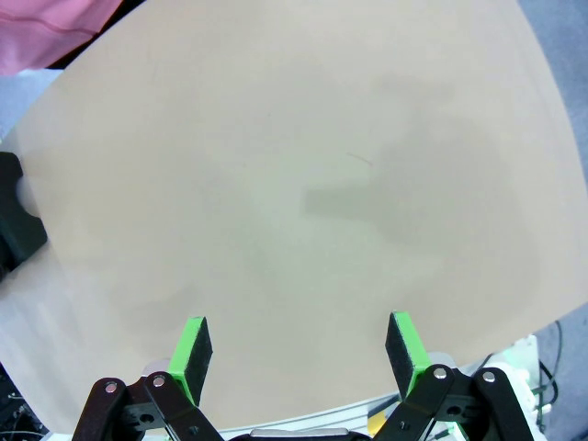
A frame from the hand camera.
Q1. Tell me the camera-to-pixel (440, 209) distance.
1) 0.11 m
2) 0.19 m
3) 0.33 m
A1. 3

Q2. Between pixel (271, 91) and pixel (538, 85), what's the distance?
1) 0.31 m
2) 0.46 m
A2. 1

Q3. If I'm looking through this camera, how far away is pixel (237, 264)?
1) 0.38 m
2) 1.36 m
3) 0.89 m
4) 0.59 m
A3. 1

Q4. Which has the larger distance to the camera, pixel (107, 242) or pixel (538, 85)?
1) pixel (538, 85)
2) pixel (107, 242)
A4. 2

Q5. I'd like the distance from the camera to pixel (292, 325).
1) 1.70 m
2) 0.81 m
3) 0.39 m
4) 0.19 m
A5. 3

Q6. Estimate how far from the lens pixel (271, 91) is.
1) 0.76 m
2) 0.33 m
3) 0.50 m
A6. 2

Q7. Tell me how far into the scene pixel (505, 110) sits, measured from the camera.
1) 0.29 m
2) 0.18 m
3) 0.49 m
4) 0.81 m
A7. 1

